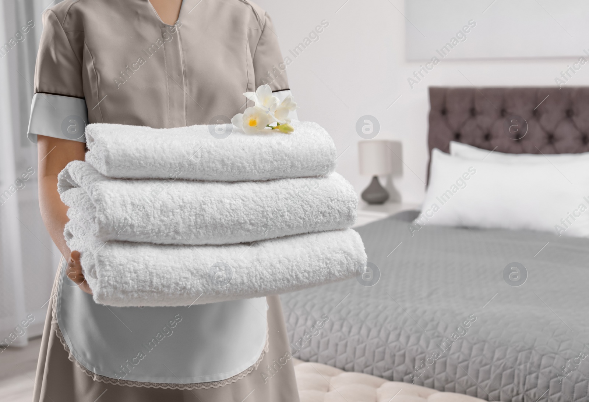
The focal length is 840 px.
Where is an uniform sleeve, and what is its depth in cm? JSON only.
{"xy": [57, 87], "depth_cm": 137.2}
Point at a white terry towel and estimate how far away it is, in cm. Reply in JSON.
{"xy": [212, 268], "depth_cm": 122.7}
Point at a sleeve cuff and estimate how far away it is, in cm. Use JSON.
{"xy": [57, 117], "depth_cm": 136.0}
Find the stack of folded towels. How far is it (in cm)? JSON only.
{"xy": [209, 213], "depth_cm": 122.4}
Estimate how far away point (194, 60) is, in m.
1.452
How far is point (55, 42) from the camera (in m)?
1.363
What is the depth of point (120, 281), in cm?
117.6
